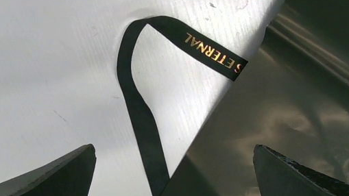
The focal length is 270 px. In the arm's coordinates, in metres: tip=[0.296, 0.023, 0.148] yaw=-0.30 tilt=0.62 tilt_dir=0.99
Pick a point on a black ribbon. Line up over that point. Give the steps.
Black ribbon: at (138, 95)
Spot straight below the gripper: (149, 99)
Offset right in the image ≈ -0.011 m
Offset up in the image ≈ 0.004 m
Image right, in the arm's axes = (cos(yaw), sin(yaw)) = (cos(-0.30), sin(-0.30)) = (0.955, -0.296)
Image up, in the arm's axes = (-sin(yaw), cos(yaw)) = (0.296, 0.955)
Move = offset right * image right + offset up * image up = -0.011 * (0.955, -0.296) + 0.004 * (0.296, 0.955) = (-0.009, 0.007) m
New position = tip + move = (0.296, 0.023) + (-0.009, 0.007) = (0.287, 0.030) m
Length of the move = sqrt((-0.009)^2 + 0.007^2) = 0.011 m
Lined up before the move (within 0.02 m)? 0.011 < 0.02, so yes
